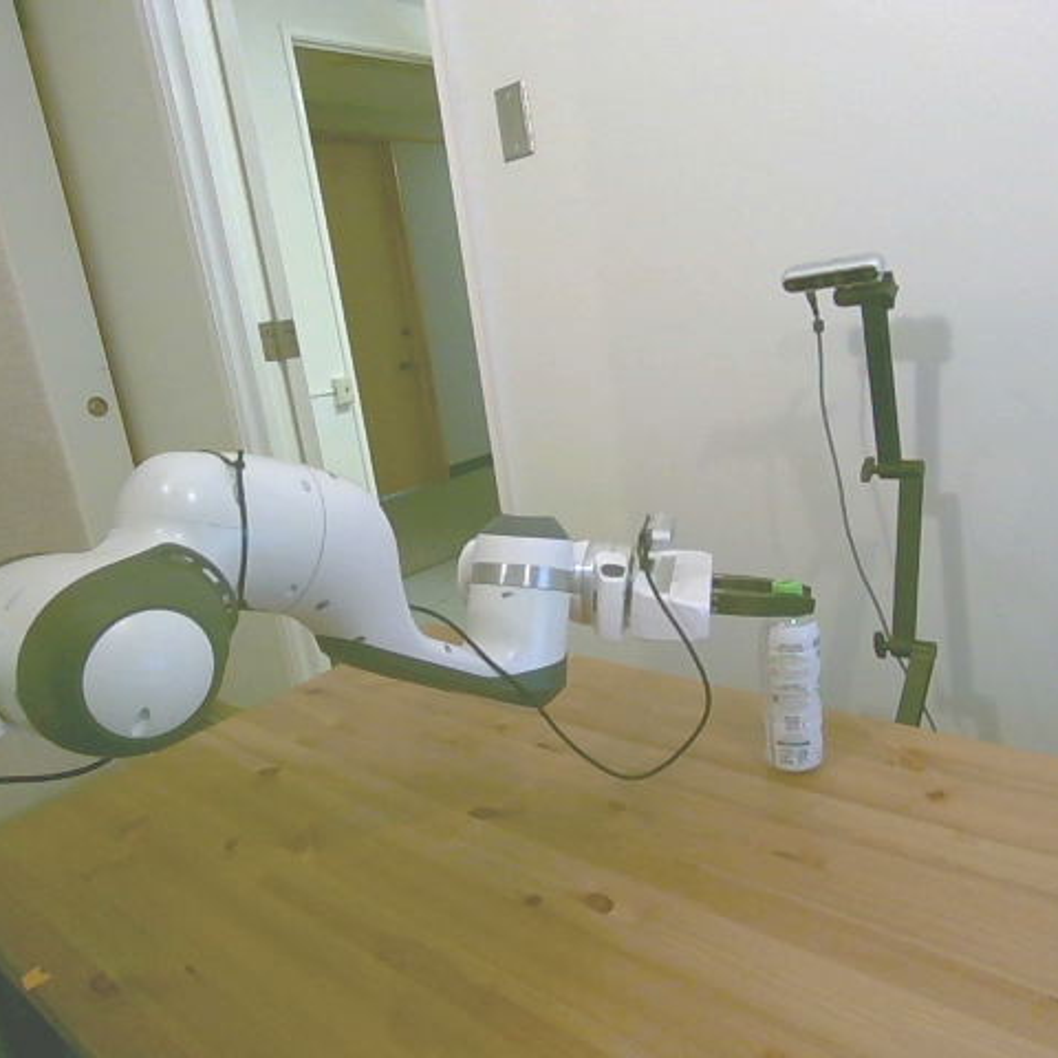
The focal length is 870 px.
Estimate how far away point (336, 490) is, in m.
0.653
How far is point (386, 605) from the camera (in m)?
0.682
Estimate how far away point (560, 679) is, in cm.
78.3
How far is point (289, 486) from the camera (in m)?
0.623
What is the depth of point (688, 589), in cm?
81.9
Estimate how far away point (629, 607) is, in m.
0.806
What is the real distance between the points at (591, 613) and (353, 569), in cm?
28.7
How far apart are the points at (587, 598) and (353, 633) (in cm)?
26.5
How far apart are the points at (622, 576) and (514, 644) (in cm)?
12.2
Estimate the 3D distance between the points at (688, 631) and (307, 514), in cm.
35.3
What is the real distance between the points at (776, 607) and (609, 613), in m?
0.167
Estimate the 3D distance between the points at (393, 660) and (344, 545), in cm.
10.7
